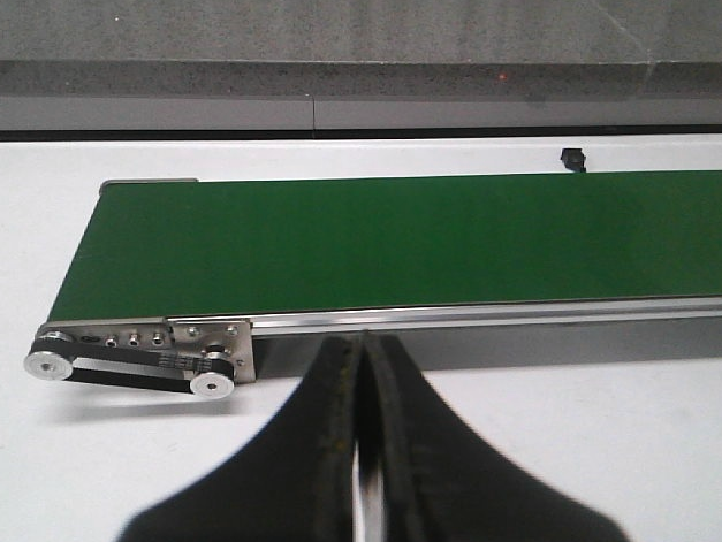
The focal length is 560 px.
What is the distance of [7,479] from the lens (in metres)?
0.359

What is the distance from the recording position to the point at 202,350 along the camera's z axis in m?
0.381

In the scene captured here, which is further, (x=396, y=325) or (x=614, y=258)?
(x=614, y=258)

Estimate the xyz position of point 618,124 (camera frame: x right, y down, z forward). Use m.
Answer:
(0.309, -0.176, 0.675)

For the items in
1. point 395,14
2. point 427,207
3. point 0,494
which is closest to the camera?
point 0,494

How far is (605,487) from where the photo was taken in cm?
36.7

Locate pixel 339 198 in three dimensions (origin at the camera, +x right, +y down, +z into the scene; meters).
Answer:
(-0.018, -0.060, 0.463)

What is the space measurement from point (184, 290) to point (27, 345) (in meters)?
0.147

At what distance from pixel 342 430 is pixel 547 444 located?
345 millimetres

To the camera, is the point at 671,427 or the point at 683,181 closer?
the point at 671,427

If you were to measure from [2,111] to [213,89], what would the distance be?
23.2 cm

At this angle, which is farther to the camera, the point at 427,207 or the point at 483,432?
the point at 427,207

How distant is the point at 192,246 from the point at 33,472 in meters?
0.173

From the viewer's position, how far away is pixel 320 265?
0.406 m

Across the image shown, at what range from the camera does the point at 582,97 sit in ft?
2.105

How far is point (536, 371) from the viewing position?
43.0cm

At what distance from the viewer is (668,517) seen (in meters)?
0.354

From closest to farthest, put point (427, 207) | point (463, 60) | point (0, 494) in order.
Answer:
point (0, 494), point (427, 207), point (463, 60)

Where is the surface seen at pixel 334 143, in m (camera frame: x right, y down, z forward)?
(-0.031, -0.150, 0.656)

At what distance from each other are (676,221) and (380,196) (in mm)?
232

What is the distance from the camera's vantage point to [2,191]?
0.565 m

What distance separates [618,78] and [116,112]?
1.836 ft

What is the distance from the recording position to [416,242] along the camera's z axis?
42.7 cm
